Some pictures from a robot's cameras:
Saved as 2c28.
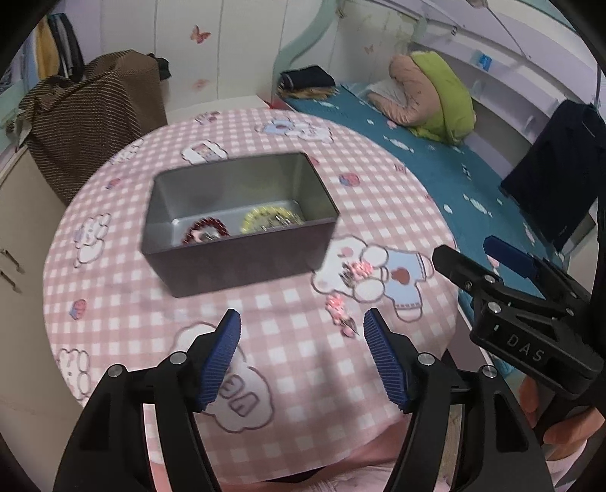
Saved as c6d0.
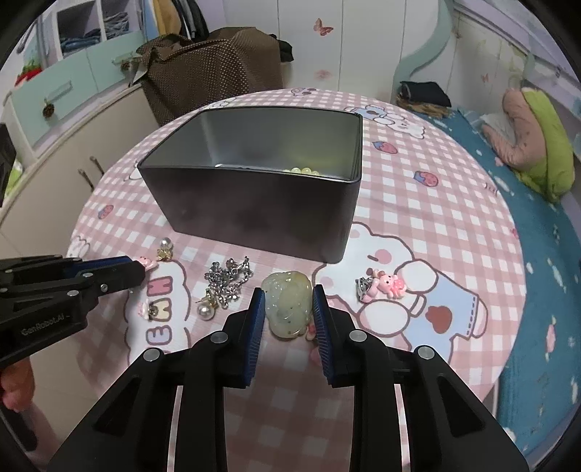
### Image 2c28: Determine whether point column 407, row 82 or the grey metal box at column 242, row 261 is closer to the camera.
grey metal box at column 242, row 261

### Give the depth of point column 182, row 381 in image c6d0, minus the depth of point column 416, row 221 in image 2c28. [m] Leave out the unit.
-0.217

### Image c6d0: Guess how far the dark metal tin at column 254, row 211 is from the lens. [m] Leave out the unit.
0.127

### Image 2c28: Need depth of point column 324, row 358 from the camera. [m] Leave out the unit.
0.172

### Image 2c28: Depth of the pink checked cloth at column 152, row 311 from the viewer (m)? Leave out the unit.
0.172

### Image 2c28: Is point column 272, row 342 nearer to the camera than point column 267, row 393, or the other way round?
point column 267, row 393

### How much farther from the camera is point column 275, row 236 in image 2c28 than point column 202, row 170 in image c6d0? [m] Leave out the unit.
0.046

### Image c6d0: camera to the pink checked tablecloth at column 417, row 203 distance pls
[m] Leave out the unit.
0.181

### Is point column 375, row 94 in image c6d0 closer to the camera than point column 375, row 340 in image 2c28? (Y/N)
N.

